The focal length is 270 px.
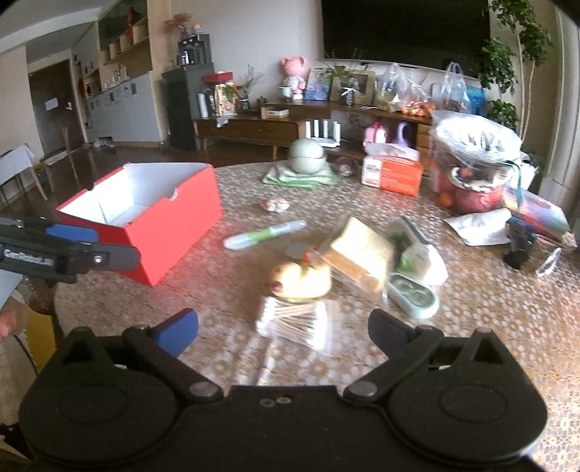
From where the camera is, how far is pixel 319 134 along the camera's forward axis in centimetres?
191.1

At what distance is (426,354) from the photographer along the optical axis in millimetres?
70

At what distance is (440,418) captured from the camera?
4.1cm

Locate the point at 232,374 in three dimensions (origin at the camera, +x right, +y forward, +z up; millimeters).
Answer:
(-55, 260, -133)

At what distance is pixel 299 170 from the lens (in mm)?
622

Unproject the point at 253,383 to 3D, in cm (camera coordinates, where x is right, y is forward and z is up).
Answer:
(-3.1, 25.1, -13.7)

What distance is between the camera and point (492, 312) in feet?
0.94

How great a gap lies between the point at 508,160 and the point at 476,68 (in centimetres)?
138.7

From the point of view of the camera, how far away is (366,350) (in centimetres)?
27.4

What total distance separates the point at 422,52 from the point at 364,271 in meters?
1.77

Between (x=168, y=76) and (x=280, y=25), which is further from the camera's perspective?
(x=168, y=76)

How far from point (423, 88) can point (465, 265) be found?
5.535 feet

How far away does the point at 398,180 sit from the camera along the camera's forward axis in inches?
21.21

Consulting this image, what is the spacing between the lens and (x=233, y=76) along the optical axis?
2.21 meters

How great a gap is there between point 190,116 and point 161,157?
0.56m

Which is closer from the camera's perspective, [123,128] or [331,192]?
[331,192]

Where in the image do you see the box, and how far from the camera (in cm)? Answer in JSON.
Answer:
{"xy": [174, 225], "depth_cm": 39.1}

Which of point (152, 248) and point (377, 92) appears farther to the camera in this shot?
point (377, 92)
